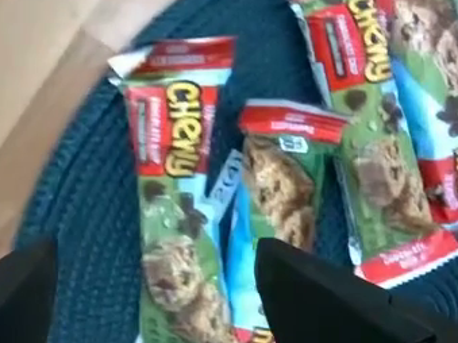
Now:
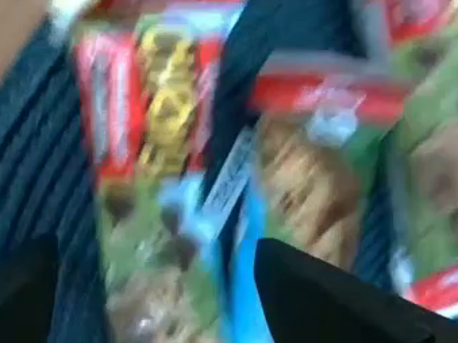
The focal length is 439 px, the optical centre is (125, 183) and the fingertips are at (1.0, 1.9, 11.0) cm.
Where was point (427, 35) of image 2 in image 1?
[353, 88]
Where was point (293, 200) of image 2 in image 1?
[266, 195]
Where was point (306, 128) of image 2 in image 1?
[272, 148]
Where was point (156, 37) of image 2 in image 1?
[175, 90]
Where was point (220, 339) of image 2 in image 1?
[219, 290]
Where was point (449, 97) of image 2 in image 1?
[372, 127]
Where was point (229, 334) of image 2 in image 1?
[225, 288]
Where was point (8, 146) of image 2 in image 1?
[77, 158]
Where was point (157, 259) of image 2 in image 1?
[176, 230]
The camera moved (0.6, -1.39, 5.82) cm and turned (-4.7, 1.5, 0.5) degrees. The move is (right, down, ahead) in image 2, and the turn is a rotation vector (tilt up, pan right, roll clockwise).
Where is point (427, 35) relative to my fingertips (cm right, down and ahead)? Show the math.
In image 1: (353, 88)
Lens distortion: small
With the camera's turn undone = (353, 88) rotated by (4.7, -1.5, -0.5) degrees = (342, 49)
Disparity in x = 342 - 427 = -85 px
Pixels from centre = 342 - 125 = 217 px
Depth = (focal length * move right - pixels from centre * move ahead) / disparity = (439 * 0.6 - 217 * 5.82) / (-85) = (263.4 - 1262.94) / (-85) = -999.54 / (-85) = 11.8 cm
Right of the camera ≈ 8.3 cm
Down from the camera ≈ -4.0 cm
Offset = (right, down, depth) - fingertips = (8.3, -4.0, 11.8) - (1.0, 1.9, 11.0) = (7.3, -5.9, 0.8) cm
Would closing now pinch that exact spot? no
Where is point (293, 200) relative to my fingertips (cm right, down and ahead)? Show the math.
In image 1: (266, 195)
Lens distortion: small
With the camera's turn undone = (266, 195) rotated by (4.7, -1.5, -0.5) degrees = (254, 158)
Disparity in y = 158 - 200 = -42 px
Pixels from centre = 158 - 183 = -25 px
Depth = (focal length * move down - pixels from centre * move ahead) / disparity = (439 * (-1.39) - (-25) * 5.82) / (-42) = (-610.21 - (-145.5)) / (-42) = -464.71 / (-42) = 11.1 cm
Right of the camera = (x - centre x) * depth / focal length = (293 - 125) * 11.1 / 439 = 4.2 cm
Down from the camera = (y - centre y) * depth / focal length = (200 - 183) * 11.1 / 439 = 0.4 cm
Offset = (right, down, depth) - fingertips = (4.2, 0.4, 11.1) - (1.0, 1.9, 11.0) = (3.2, -1.5, 0.1) cm
Would closing now pinch that exact spot? maybe
